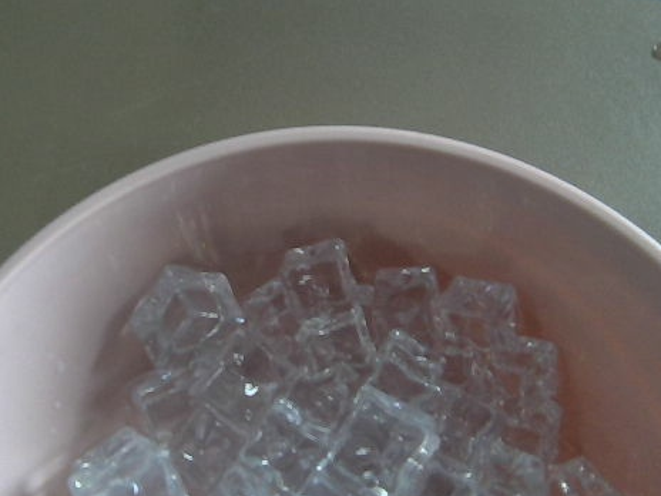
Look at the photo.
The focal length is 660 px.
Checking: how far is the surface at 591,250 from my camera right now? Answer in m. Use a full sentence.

Measured from the camera, the surface at 591,250 is 0.154 m away.

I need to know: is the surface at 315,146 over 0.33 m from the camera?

No.

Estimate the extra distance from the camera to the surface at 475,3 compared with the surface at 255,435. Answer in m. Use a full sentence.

The offset in depth of the surface at 475,3 relative to the surface at 255,435 is 0.064 m.

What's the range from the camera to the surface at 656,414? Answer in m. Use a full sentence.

The surface at 656,414 has a depth from the camera of 0.174 m.

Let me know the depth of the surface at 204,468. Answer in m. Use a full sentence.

In this image, the depth of the surface at 204,468 is roughly 0.186 m.

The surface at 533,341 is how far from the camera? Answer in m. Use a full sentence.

The estimated depth of the surface at 533,341 from the camera is 0.198 m.

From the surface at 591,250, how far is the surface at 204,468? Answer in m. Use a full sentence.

The distance of the surface at 591,250 from the surface at 204,468 is about 0.118 m.

